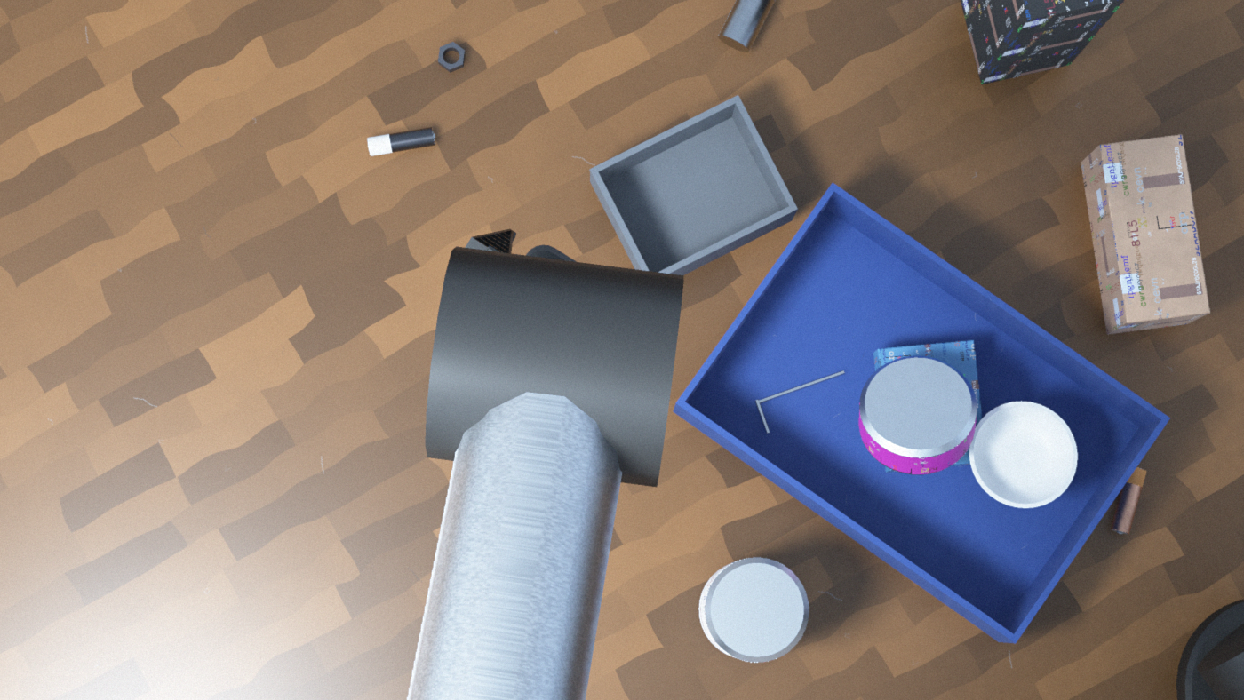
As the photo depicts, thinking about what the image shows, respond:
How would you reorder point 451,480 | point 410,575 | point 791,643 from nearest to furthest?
1. point 451,480
2. point 791,643
3. point 410,575

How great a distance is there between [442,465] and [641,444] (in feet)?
2.152

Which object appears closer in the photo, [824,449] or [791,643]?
[791,643]

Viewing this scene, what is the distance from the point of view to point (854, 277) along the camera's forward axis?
1808 mm

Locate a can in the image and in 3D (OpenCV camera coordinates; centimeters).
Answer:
[917, 415], at (21.4, 4.7, 171.4)

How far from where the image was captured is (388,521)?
1789mm

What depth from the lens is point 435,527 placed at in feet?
5.868

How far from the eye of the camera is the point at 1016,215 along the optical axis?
1817 millimetres

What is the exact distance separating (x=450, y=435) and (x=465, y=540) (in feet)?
0.212

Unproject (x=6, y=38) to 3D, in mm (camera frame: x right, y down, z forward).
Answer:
(-475, -240, 1827)

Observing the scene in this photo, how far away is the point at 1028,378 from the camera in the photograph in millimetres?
1801

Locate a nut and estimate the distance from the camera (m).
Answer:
(447, 49), 1.821 m

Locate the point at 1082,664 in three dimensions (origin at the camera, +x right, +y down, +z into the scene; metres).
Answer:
(0.346, 0.236, 1.781)

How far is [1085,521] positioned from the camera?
174.4 centimetres

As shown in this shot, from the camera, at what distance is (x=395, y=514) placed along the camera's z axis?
1789 mm

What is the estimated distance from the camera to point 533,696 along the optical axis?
1.088m

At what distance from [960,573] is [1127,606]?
0.419ft

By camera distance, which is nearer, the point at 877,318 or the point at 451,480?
the point at 451,480

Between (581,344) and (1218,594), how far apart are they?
816mm
